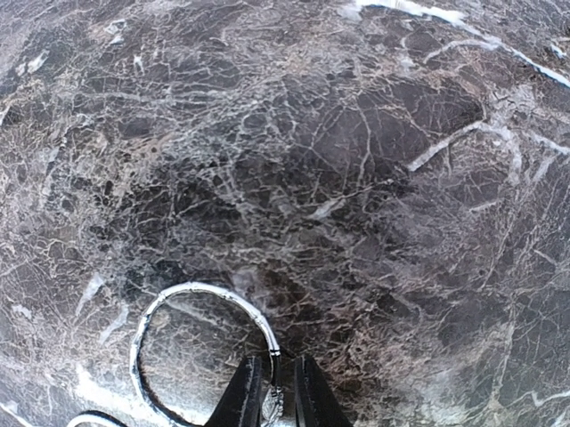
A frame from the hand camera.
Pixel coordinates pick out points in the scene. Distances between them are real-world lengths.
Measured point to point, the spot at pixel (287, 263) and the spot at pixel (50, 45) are 169 millimetres apart.
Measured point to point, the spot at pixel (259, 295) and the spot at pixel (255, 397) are 37 millimetres apart.
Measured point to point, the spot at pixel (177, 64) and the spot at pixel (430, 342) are 147 millimetres apart.
